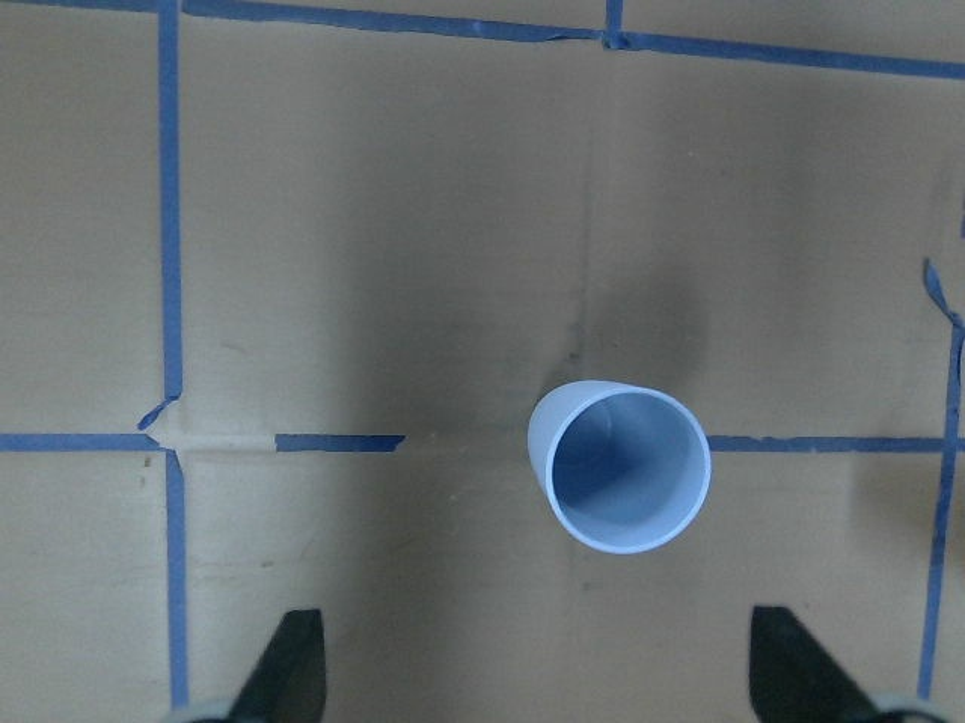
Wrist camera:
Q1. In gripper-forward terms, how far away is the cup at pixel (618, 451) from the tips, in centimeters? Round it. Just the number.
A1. 26

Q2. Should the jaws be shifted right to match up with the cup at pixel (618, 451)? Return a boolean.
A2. true

